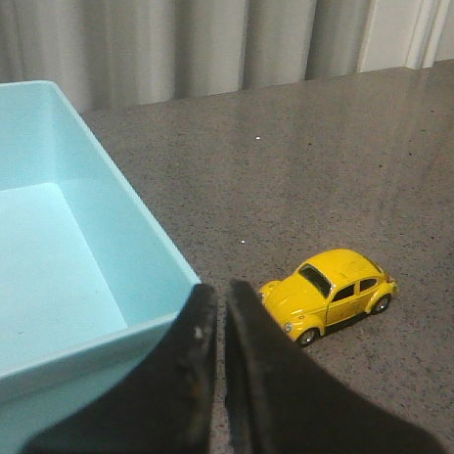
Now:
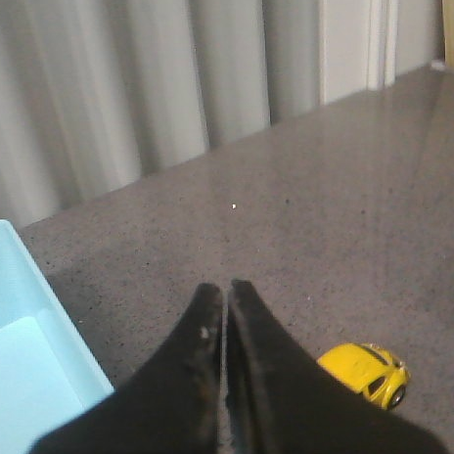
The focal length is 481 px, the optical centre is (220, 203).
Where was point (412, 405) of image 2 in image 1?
[393, 315]
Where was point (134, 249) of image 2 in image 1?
[158, 154]
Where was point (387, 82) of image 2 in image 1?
[425, 65]
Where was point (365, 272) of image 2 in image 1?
[372, 212]
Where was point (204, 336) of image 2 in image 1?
on the gripper
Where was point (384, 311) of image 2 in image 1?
[382, 244]
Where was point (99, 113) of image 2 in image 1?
[147, 23]
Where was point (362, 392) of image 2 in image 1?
[353, 287]
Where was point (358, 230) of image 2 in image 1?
[372, 178]
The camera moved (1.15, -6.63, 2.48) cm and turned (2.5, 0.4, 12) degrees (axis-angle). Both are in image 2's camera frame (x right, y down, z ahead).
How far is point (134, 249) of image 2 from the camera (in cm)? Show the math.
In image 1: (158, 154)
Lens distortion: small
With the camera's turn undone = (158, 154) rotated by (-2.5, -0.4, -12) degrees = (148, 189)
Disparity in y = 189 - 249 = -60 px
Pixels from centre = 189 - 203 = -14 px
Depth = (focal length · move down - pixels from centre · move ahead) / disparity = (481 · (-6.63) - (-14) · 2.48) / (-60) = (-3189.03 - (-34.72)) / (-60) = -3154.31 / (-60) = 52.6 cm
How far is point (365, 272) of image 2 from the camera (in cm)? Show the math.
In image 1: (372, 212)
Lens distortion: small
With the camera's turn undone = (372, 212) rotated by (-2.5, -0.4, -12) degrees = (369, 201)
Disparity in y = 201 - 272 = -71 px
Pixels from centre = 201 - 203 = -2 px
Depth = (focal length · move down - pixels from centre · move ahead) / disparity = (481 · (-6.63) - (-2) · 2.48) / (-71) = (-3189.03 - (-4.96)) / (-71) = -3184.07 / (-71) = 44.8 cm
